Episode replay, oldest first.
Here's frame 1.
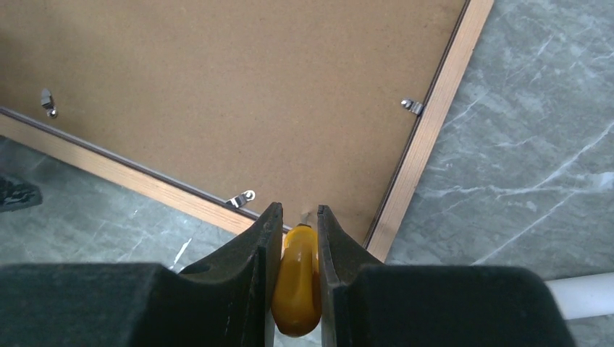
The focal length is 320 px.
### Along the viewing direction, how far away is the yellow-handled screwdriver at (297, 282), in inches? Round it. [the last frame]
Around 4 in.

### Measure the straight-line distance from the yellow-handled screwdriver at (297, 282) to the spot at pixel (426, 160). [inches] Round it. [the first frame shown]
Around 6 in.

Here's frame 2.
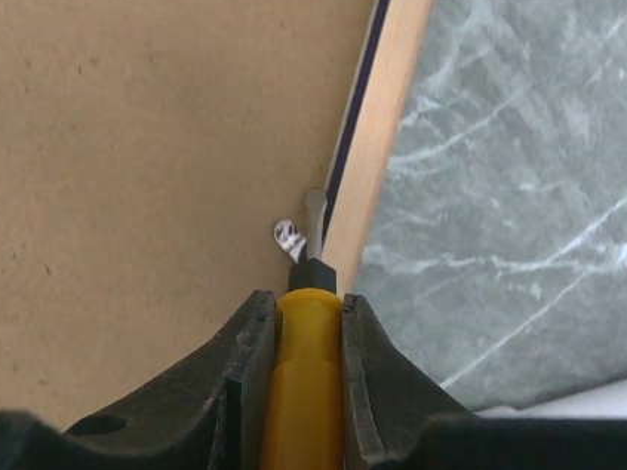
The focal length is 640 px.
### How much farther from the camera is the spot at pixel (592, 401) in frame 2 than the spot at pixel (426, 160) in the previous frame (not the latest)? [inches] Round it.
3 in.

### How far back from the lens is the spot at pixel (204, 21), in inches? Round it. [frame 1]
Around 9 in.

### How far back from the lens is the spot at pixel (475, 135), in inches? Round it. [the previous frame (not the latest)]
Around 9 in.

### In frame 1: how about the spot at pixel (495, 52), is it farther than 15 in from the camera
No.

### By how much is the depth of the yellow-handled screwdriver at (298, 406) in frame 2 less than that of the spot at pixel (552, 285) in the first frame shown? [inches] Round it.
4 in.

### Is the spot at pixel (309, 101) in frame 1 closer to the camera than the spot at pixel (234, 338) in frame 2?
No.

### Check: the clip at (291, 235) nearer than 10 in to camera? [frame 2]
Yes.

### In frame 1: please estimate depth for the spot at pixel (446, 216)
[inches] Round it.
Around 9 in.

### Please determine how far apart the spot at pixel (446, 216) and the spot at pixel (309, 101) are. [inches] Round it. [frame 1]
Around 5 in.

